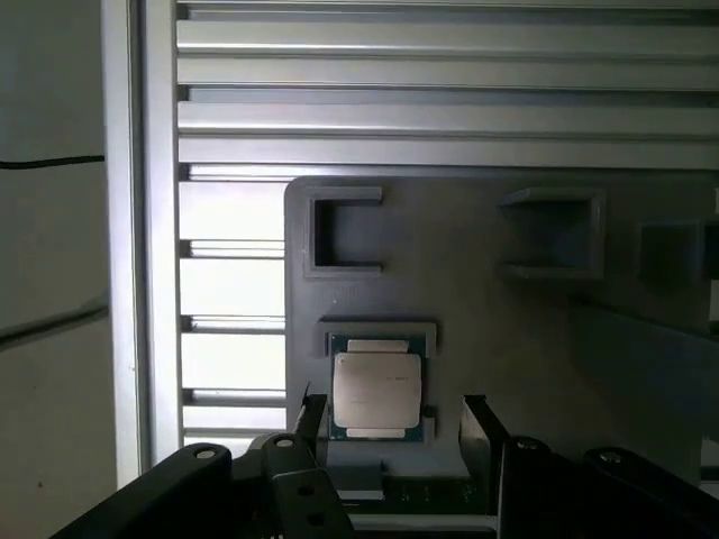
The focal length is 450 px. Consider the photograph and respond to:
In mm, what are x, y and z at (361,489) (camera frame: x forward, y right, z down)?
(211, 0, 102)

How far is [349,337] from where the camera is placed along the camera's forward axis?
0.706 ft

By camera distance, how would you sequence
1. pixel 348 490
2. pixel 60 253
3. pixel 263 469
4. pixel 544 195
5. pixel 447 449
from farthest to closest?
pixel 60 253 → pixel 447 449 → pixel 348 490 → pixel 544 195 → pixel 263 469

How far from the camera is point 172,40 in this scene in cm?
22.3

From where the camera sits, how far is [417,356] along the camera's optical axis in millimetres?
212

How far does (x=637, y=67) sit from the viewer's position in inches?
8.73

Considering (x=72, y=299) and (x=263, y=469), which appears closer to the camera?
(x=263, y=469)

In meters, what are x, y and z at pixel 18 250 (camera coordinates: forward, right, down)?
(1.067, -0.831, -0.058)

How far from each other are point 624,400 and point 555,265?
81mm

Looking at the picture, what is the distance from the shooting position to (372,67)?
0.732 ft

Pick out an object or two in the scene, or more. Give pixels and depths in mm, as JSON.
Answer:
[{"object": "cpu", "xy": [378, 386], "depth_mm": 213}]

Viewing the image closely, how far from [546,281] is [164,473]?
192 millimetres

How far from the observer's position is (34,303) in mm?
1074

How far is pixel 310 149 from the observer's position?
0.743ft

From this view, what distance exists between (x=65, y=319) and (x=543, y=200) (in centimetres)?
120.2

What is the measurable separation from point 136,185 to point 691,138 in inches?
11.25

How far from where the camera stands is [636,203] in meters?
0.222

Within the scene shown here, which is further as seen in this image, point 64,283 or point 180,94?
point 64,283
